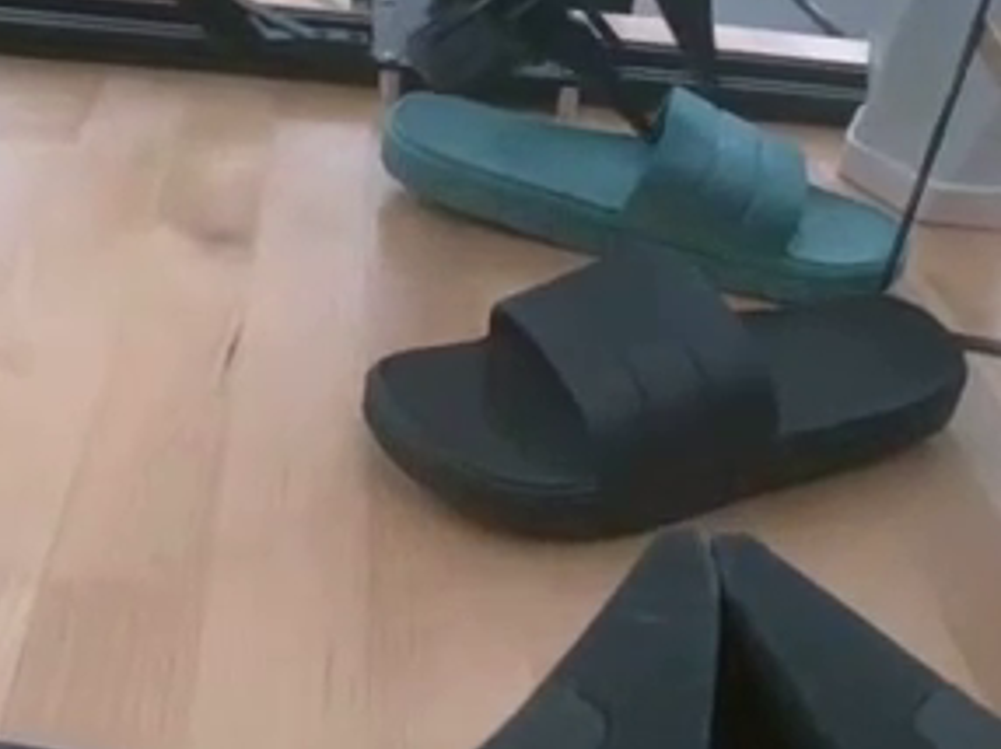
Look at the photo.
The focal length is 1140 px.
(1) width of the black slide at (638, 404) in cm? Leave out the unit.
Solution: 9.8
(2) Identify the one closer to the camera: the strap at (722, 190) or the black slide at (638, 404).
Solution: black slide
